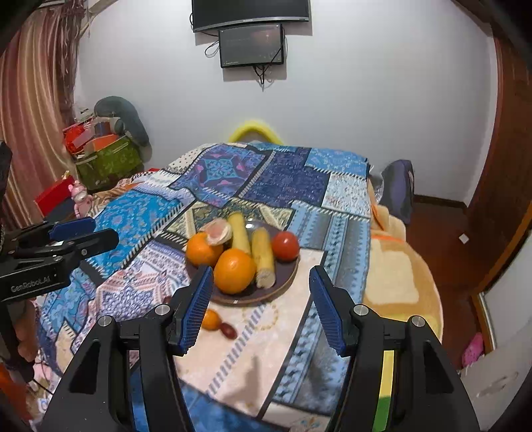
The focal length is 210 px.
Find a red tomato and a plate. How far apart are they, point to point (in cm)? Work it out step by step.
Red tomato: at (285, 245), depth ≈ 32.8 cm
Plate: at (285, 270), depth ≈ 32.6 cm
Offset in the image plane ≈ 4.1 cm
Depth offset = 32.8 - 32.6 = 0.2 cm
Total distance = √(offset in the image plane² + depth offset²) = √(4.1² + 0.2²) = 4.1 cm
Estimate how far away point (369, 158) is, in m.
1.286
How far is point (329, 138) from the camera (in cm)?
125.9
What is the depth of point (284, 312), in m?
0.279
